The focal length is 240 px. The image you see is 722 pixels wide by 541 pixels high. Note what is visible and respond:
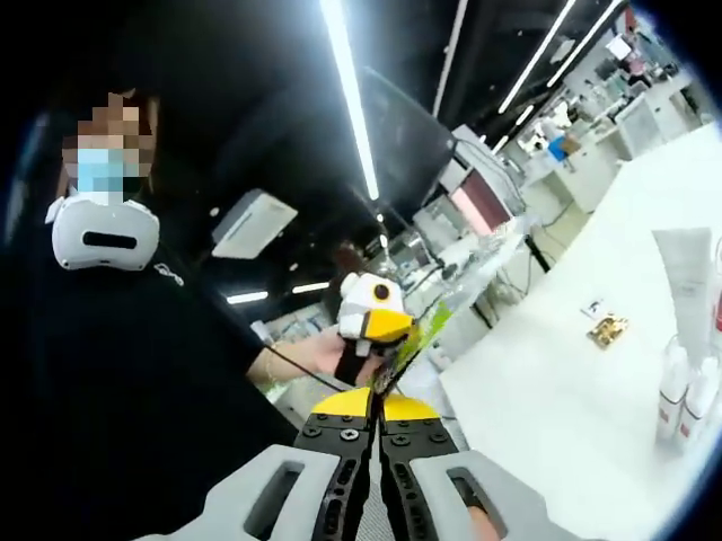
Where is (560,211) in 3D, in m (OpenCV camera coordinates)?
(2.849, -1.055, 2.747)

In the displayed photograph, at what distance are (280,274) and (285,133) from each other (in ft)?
11.099

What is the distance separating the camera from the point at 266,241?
3245mm

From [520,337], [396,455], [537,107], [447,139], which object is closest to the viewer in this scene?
[396,455]

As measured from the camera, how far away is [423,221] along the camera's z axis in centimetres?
515.0

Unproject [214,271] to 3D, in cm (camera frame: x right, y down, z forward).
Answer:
(-253.6, -13.6, 315.4)

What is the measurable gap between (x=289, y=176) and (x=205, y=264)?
1779 mm

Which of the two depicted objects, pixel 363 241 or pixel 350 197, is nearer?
pixel 350 197

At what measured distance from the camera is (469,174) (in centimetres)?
66.4

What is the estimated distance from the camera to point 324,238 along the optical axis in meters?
4.876

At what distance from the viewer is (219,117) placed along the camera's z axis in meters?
1.383

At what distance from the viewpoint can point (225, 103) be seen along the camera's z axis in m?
1.293

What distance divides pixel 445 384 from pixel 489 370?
0.403ft

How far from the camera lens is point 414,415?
8.4cm

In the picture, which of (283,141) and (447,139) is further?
(283,141)

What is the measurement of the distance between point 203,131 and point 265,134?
0.695m

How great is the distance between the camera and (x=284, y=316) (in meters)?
5.815
